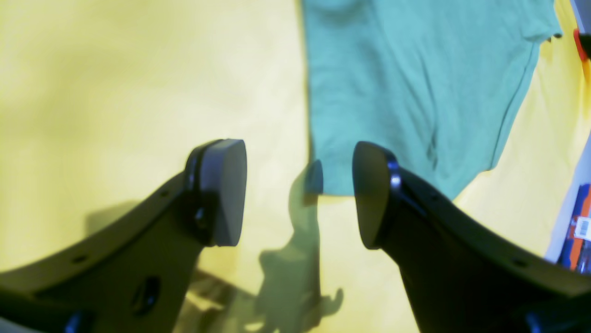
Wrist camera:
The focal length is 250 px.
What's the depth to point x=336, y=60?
14.8 centimeters
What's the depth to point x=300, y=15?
13.8 centimeters
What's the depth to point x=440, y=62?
19.4 centimeters
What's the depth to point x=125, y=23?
10.0 centimeters
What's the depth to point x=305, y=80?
14.2 centimeters
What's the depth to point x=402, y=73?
17.2 centimeters
